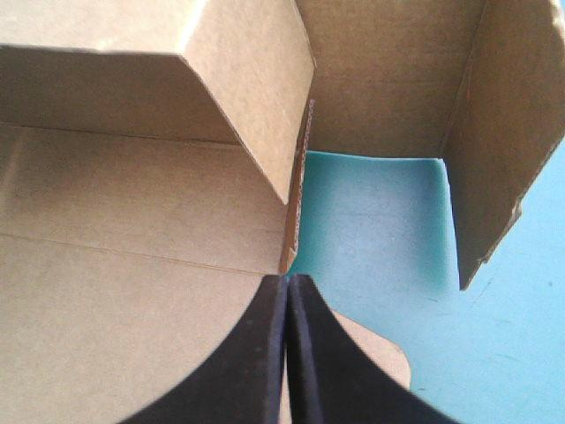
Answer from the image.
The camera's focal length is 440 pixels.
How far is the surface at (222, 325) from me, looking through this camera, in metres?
Around 0.314 metres.
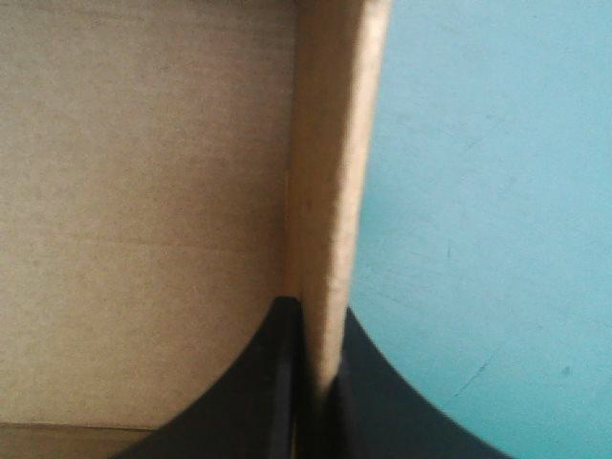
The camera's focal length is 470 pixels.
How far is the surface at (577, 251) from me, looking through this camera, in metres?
Around 0.195 metres.
